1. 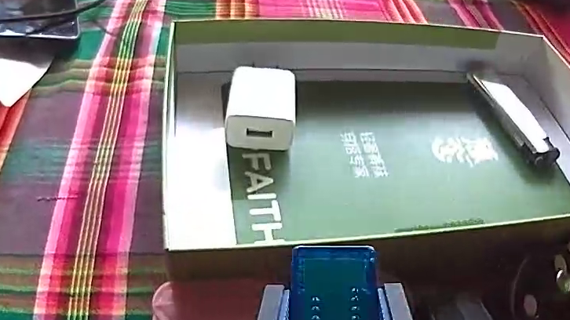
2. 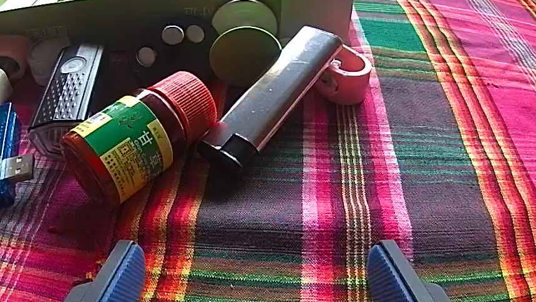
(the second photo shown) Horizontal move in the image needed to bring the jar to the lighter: right.
